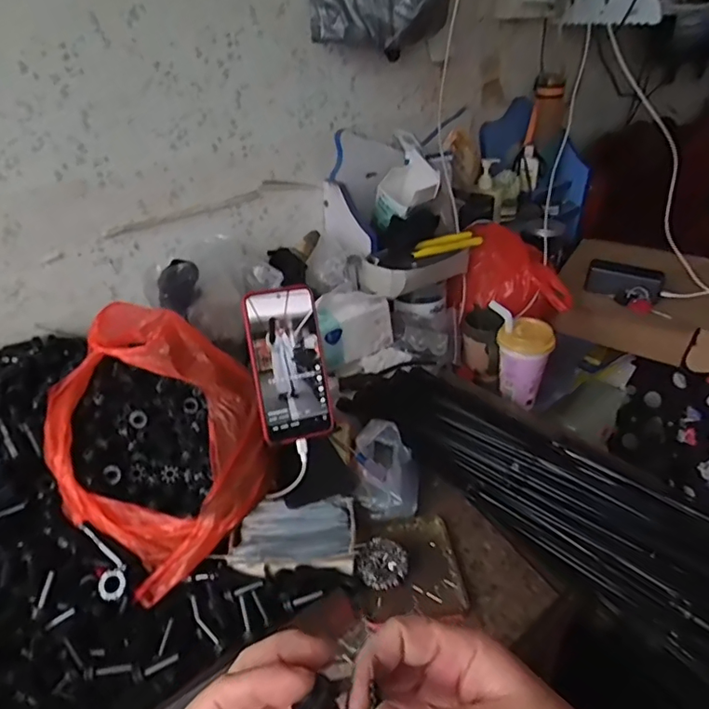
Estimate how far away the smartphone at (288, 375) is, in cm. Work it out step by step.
Edges: (275, 288), (301, 438)
True span parallel to the image plane ≈ 16.4 cm
Span in the image = √((301 - 275)² + (438 - 288)²) = 152 px
Focal length ≈ 540 px
Depth = focal length × true span / span in the image = 540 × 16.4 / 152 = 58.3 cm
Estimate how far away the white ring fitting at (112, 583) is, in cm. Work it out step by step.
Edges: (114, 568), (114, 601)
True span parallel to the image plane ≈ 3.0 cm
Span in the image = 601 - 568 = 33 px
Depth = focal length × true span / span in the image = 540 × 3.0 / 33 = 49.1 cm
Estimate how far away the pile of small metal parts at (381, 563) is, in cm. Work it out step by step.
Edges: (354, 564), (409, 564)
True span parallel to the image plane ≈ 5.6 cm
Span in the image = 409 - 354 = 55 px
Depth = focal length × true span / span in the image = 540 × 5.6 / 55 = 55.0 cm
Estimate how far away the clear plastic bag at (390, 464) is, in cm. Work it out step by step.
Edges: (383, 420), (386, 521)
True span parallel to the image plane ≈ 12.0 cm
Span in the image = √((386 - 383)² + (521 - 420)²) = 101 px
Depth = focal length × true span / span in the image = 540 × 12.0 / 101 = 64.2 cm
